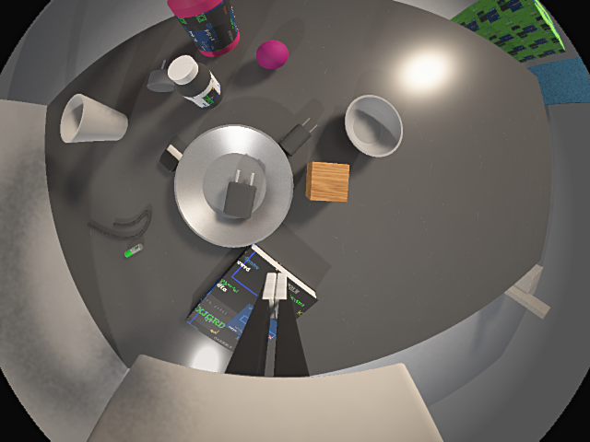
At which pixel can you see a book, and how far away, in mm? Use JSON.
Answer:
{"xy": [241, 296], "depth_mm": 277}

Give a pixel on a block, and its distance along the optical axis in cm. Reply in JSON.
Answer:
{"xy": [327, 181], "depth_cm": 22.9}

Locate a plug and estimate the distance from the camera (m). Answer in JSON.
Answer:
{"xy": [171, 158], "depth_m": 0.238}

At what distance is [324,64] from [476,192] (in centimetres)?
36.8

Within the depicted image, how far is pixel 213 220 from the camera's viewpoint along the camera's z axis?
0.868ft

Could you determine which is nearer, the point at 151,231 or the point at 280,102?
the point at 280,102

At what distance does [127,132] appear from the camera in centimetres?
22.8

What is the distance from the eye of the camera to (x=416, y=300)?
33.9 cm

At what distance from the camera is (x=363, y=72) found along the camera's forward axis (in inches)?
9.33

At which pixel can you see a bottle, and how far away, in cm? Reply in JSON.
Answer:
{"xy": [195, 82], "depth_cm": 16.2}

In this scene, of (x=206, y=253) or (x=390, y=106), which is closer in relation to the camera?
(x=390, y=106)

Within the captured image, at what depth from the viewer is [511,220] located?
0.325m

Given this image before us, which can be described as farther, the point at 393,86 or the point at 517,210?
the point at 517,210

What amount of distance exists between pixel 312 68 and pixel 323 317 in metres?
0.394

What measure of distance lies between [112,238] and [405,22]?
66.2 cm

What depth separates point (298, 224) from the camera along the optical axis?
0.931ft

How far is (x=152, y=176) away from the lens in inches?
9.86

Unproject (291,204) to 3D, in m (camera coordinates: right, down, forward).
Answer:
(-0.004, -0.022, 0.277)

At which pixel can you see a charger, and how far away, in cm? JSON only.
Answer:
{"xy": [240, 198], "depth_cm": 24.6}

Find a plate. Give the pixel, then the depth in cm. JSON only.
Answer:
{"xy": [221, 167], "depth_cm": 25.4}

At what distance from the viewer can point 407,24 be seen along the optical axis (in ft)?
0.690

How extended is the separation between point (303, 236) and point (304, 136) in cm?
13.5

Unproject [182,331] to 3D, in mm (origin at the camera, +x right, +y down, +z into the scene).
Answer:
(-221, 215, 318)
